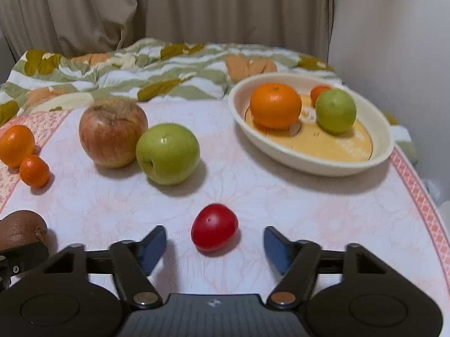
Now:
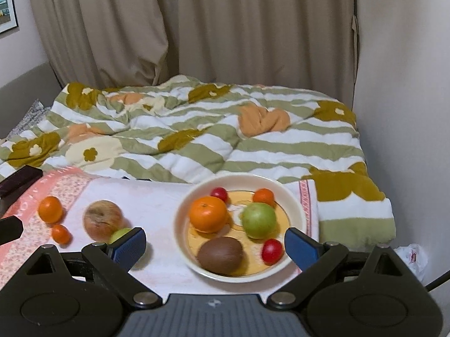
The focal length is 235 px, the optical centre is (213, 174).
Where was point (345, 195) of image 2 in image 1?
hidden
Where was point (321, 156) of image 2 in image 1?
hidden
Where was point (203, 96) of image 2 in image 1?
[176, 53]
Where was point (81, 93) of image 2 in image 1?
[41, 59]
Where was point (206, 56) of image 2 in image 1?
[175, 18]
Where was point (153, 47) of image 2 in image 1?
[121, 7]
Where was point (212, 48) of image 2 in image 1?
[182, 9]
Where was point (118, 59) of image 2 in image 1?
[80, 24]
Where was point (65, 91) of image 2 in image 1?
[23, 58]
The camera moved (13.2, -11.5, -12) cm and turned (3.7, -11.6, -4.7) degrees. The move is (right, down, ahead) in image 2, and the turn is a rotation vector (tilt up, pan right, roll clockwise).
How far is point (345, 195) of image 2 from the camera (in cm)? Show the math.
Match in image 1: hidden, so can't triangulate
Depth ≈ 48.5 cm
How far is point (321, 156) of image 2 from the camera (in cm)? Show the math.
Match in image 1: hidden, so can't triangulate
Depth ≈ 73.6 cm
